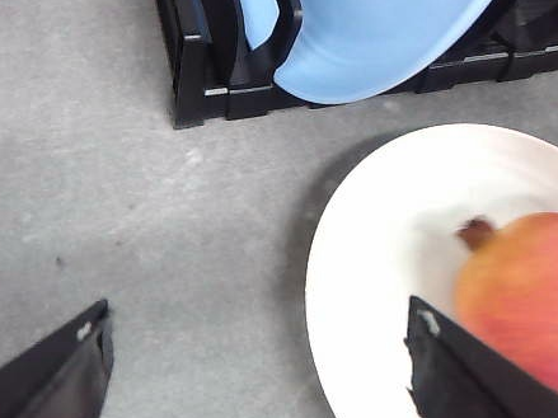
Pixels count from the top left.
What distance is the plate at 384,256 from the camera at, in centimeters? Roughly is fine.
About 31 cm.
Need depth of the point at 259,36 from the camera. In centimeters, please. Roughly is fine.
About 31 cm.
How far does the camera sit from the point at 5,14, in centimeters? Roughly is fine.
About 31 cm.
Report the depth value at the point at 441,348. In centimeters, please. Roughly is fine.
About 11 cm.
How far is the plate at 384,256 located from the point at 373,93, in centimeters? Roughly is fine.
About 10 cm.
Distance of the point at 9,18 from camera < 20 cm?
No.
